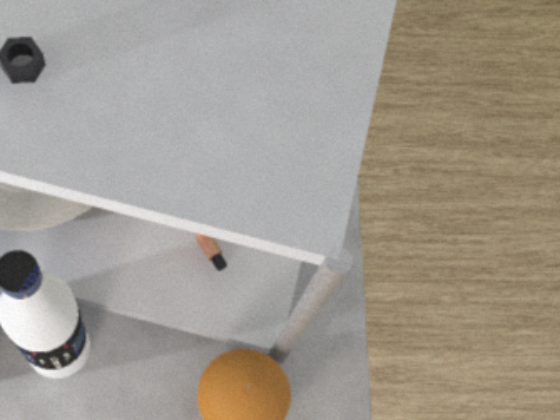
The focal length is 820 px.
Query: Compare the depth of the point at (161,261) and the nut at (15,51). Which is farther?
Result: The point at (161,261).
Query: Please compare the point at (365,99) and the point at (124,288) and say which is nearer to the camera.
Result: The point at (365,99).
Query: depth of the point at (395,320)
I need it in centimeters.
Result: About 169.1 centimeters.
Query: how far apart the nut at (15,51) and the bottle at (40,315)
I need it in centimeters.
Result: About 18.8 centimeters.
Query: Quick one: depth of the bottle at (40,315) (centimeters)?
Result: About 58.2 centimeters.
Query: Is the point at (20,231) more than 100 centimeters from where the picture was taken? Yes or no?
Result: No.
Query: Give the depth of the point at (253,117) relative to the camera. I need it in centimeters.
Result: About 54.0 centimeters.
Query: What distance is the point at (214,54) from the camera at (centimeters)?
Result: About 55.5 centimeters.
